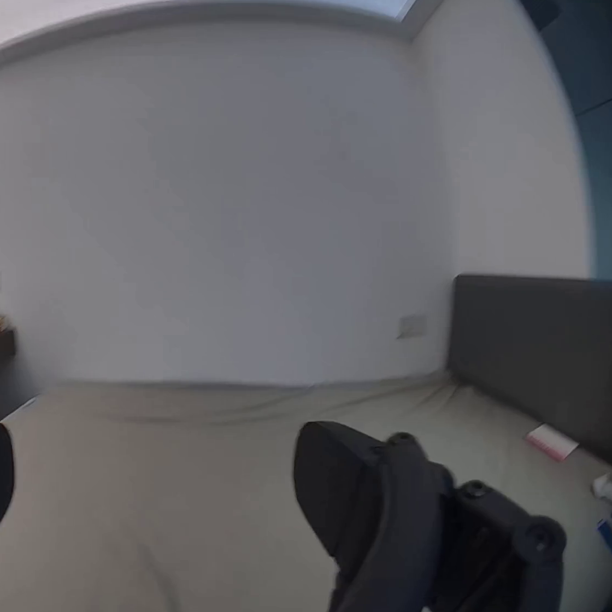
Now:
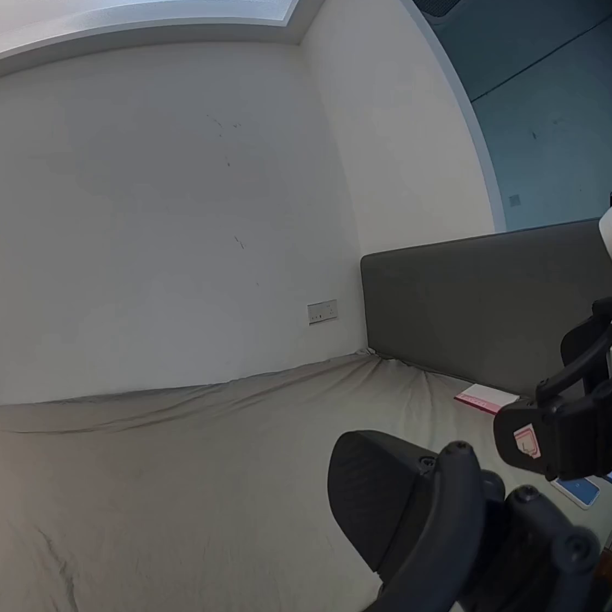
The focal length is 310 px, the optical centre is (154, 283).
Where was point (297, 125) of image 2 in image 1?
[407, 128]
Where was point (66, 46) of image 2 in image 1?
[173, 12]
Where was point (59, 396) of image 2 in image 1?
[135, 378]
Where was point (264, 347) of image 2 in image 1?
[351, 354]
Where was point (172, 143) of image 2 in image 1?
[285, 128]
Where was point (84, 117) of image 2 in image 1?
[191, 88]
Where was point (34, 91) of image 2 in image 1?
[136, 55]
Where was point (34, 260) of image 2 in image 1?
[128, 233]
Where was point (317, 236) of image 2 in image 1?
[416, 247]
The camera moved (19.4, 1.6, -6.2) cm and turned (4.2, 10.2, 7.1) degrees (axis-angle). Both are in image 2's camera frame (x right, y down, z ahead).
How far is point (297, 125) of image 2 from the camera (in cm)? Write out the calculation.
Same point in image 1: (407, 128)
Lens distortion: too large to triangulate
Estimated depth ≈ 142.7 cm
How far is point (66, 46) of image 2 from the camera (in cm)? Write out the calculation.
Same point in image 1: (173, 12)
Lens distortion: too large to triangulate
Estimated depth ≈ 133.4 cm
